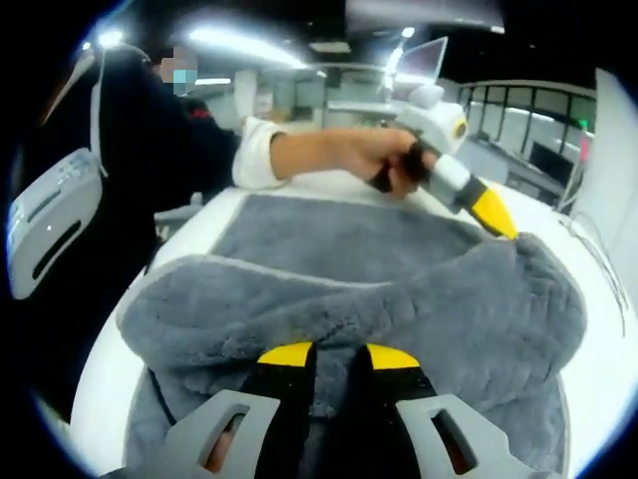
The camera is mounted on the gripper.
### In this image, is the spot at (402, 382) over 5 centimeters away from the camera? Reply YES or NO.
YES

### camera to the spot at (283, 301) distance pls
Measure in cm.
13.0 centimeters

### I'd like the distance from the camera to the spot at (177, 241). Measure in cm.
19.8 centimeters

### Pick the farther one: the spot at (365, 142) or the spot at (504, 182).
The spot at (504, 182)

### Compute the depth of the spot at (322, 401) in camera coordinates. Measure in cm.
8.6 centimeters

